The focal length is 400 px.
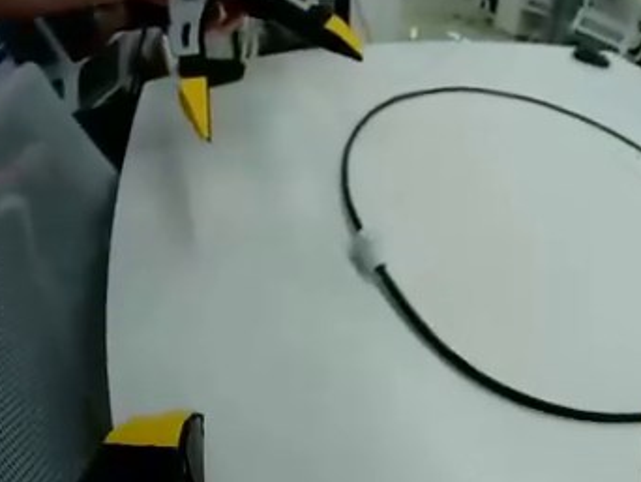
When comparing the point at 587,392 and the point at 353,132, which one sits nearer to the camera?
the point at 587,392

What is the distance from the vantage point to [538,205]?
329mm

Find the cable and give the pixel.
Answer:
(544, 406)

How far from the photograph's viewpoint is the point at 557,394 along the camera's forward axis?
0.20 meters

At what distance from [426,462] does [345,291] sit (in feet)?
0.42

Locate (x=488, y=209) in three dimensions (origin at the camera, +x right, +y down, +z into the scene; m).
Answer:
(0.148, -0.028, 0.329)

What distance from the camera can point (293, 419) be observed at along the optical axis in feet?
0.68

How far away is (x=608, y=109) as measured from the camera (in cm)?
50.3

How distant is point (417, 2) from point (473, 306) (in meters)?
4.58

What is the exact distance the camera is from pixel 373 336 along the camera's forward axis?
0.24 metres

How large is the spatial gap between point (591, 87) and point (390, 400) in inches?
27.53

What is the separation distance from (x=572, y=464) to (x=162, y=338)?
26.7 cm

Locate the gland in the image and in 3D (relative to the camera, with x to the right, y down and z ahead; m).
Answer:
(366, 257), at (0.034, 0.012, 0.290)

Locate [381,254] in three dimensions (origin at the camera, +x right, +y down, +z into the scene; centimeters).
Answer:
(4.5, 1.0, 29.3)

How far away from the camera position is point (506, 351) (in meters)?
0.23

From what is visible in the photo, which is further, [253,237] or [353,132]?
[353,132]

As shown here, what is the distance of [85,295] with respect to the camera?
0.28 m

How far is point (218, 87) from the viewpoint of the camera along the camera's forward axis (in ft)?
1.82

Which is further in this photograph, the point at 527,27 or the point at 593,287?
the point at 527,27
